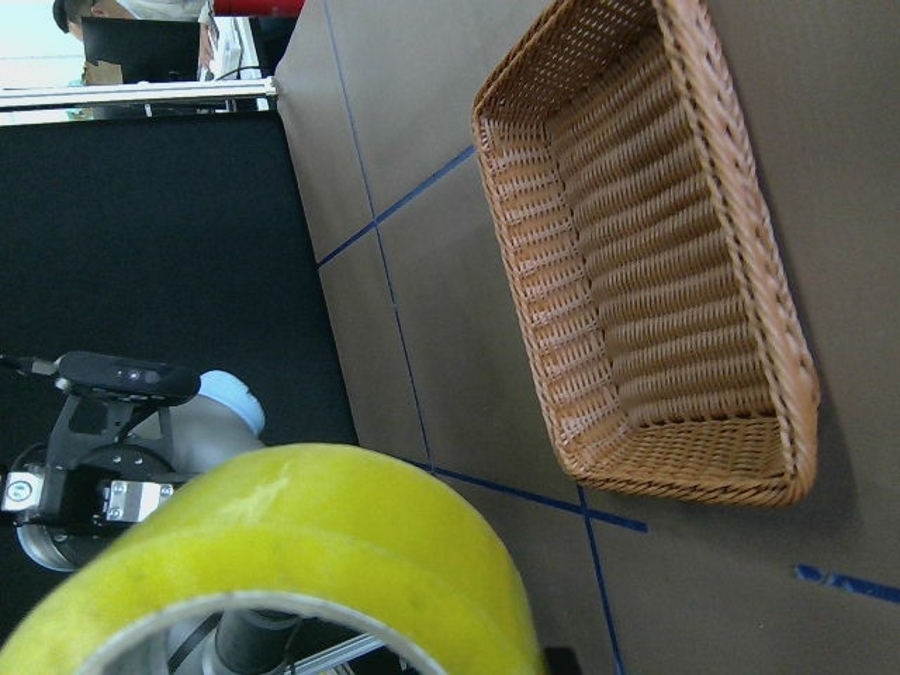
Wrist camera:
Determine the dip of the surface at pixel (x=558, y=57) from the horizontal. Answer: ~69°
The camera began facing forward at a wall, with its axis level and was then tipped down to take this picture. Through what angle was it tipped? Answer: ~25°
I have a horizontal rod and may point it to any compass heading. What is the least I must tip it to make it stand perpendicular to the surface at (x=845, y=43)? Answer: ~90°
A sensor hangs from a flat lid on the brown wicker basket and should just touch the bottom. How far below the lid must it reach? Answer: ~60 millimeters
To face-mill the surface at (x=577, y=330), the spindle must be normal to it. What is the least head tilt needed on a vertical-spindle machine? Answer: ~63°
